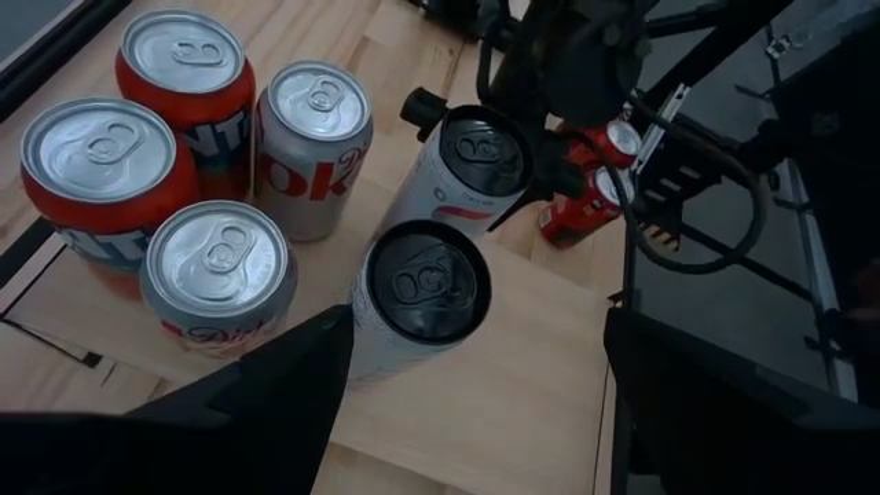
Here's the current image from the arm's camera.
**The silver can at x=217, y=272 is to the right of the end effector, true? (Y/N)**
N

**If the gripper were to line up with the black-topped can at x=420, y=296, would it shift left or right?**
Going by the photo, left.

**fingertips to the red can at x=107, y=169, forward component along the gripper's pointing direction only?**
8.8 centimeters from the fingertips.

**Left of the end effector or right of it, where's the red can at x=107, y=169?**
I'd say left.

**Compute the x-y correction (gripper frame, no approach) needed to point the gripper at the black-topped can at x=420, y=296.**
Shift 1.9 centimeters to the left and 2.2 centimeters down.

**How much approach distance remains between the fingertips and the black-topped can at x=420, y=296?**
Something like 6.5 centimeters.

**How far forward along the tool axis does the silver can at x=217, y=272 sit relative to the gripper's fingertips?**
Something like 6.9 centimeters.

